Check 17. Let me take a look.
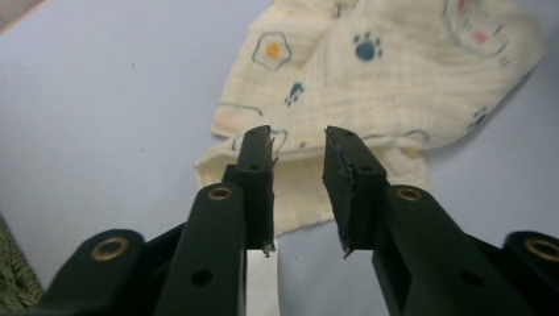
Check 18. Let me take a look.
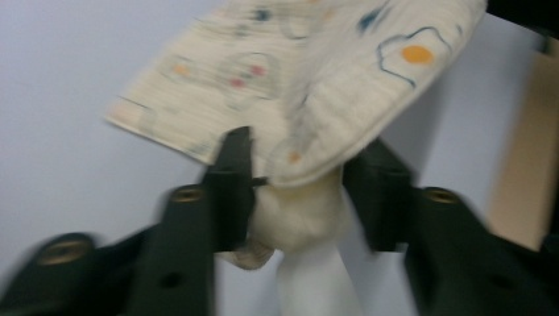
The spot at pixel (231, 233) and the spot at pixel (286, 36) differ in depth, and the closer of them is the spot at pixel (231, 233).
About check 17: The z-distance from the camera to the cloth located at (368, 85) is 17.6 cm.
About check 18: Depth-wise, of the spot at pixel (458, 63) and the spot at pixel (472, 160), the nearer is the spot at pixel (472, 160).
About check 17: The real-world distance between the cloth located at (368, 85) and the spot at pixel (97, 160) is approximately 19.0 cm.
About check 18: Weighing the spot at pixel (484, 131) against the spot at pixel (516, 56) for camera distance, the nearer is the spot at pixel (484, 131).
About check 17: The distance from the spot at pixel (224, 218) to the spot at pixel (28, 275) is 17.9 cm.
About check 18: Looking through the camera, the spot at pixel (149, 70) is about 26.3 cm away.
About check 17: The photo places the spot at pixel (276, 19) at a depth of 22.1 cm.
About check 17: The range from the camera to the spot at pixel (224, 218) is 6.8 cm.
